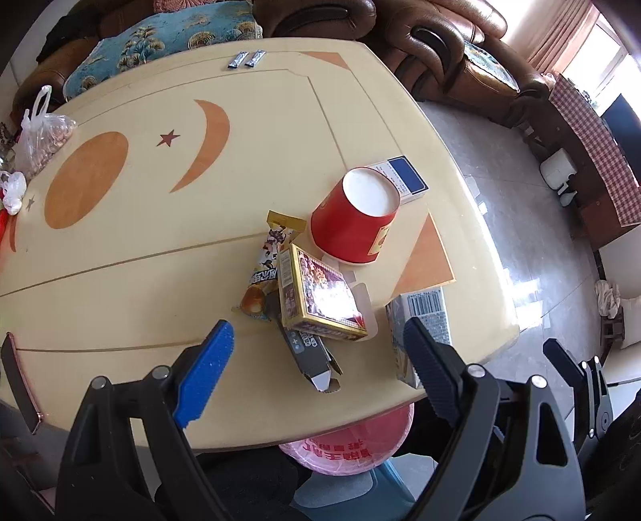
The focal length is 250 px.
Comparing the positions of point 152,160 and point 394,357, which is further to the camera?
point 152,160

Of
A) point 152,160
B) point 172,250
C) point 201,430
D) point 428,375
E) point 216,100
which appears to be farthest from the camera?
point 216,100

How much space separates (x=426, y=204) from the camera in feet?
1.03

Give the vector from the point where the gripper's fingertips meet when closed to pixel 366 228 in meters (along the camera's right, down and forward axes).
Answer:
(0.038, -0.059, 0.068)

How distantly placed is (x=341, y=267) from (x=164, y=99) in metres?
0.43

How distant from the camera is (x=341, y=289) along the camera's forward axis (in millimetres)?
212

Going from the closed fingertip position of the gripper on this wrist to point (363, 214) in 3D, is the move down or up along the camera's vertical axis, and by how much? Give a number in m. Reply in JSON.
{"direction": "up", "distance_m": 0.068}

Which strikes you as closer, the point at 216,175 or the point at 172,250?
the point at 172,250

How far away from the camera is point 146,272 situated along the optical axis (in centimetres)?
22.4

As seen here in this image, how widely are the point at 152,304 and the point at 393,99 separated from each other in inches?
20.25

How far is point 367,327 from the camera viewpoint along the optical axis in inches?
9.43

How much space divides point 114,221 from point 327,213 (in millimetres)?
274

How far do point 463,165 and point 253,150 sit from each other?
3.815ft

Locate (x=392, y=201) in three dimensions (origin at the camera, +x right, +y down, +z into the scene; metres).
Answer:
(0.059, -0.046, 0.194)

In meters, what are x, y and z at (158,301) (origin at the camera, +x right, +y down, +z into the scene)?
(-0.171, 0.046, 0.217)

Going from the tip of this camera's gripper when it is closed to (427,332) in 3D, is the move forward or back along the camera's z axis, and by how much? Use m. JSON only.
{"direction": "back", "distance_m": 0.036}

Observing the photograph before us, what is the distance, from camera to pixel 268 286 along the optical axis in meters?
0.22

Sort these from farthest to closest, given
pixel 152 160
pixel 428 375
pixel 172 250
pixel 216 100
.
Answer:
pixel 216 100, pixel 152 160, pixel 172 250, pixel 428 375

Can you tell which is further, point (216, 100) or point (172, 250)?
point (216, 100)

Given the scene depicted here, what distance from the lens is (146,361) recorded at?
7.62 inches

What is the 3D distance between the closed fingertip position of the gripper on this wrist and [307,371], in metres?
0.07

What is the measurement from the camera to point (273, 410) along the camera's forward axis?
20.3cm

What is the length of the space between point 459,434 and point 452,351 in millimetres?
41

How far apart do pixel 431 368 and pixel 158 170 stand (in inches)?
14.14

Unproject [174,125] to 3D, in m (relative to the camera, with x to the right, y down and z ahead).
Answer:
(-0.229, -0.208, 0.295)

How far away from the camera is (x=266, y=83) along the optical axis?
35.5 centimetres

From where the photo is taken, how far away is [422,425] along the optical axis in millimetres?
425
